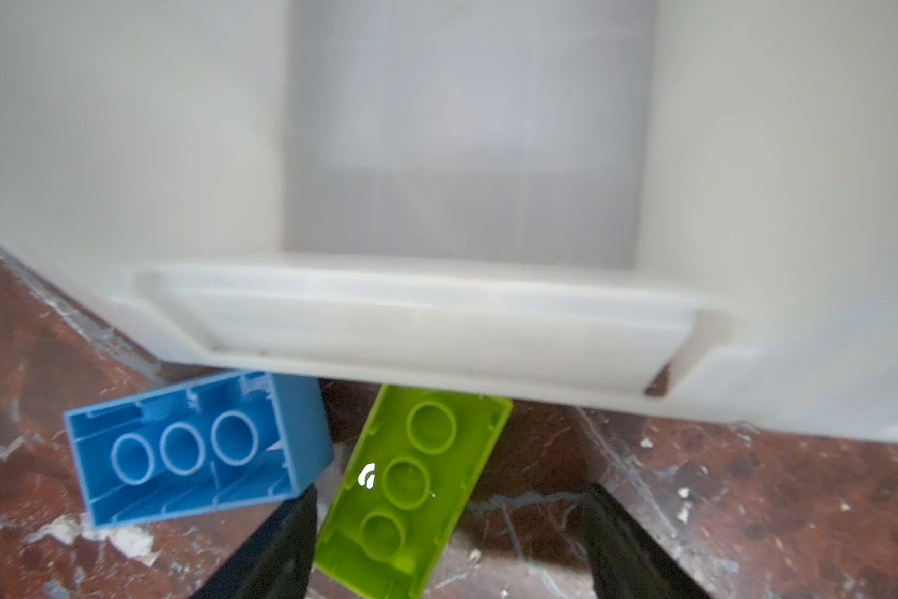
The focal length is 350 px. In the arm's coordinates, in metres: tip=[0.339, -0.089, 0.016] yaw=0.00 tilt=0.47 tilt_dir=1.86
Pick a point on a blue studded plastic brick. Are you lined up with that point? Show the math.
Blue studded plastic brick: at (220, 442)
Where the gripper would land: (445, 509)
Offset right in the picture ≈ -0.057 m
Offset up in the picture ≈ 0.019 m
Picture right, in the arm's axes = (cos(yaw), sin(yaw)) = (cos(0.00), sin(0.00)) = (1.000, 0.000)
Picture up, in the arm's axes = (-sin(yaw), cos(yaw)) = (0.000, 1.000)
Move = offset right × picture right + offset up × picture up = -0.057 × (1.000, 0.000) + 0.019 × (0.000, 1.000) = (-0.057, 0.019) m
Target = tip + move = (0.339, -0.089) + (-0.057, 0.019) = (0.282, -0.070) m
Distance to move = √((-0.057)² + 0.019²) = 0.060 m
Lined up (within 0.02 m)? 0.060 ≥ 0.02, so no
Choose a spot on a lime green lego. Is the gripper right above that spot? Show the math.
Lime green lego: at (431, 433)
Where the gripper would land: (445, 509)
Offset right in the picture ≈ -0.003 m
Offset up in the picture ≈ 0.021 m
Picture right, in the arm's axes = (cos(yaw), sin(yaw)) = (cos(0.00), sin(0.00)) = (1.000, 0.000)
Picture up, in the arm's axes = (-sin(yaw), cos(yaw)) = (0.000, 1.000)
Move = offset right × picture right + offset up × picture up = -0.003 × (1.000, 0.000) + 0.021 × (0.000, 1.000) = (-0.003, 0.021) m
Target = tip + move = (0.339, -0.089) + (-0.003, 0.021) = (0.336, -0.068) m
Distance to move = √((-0.003)² + 0.021²) = 0.021 m
Lined up (within 0.02 m)? 0.021 ≥ 0.02, so no
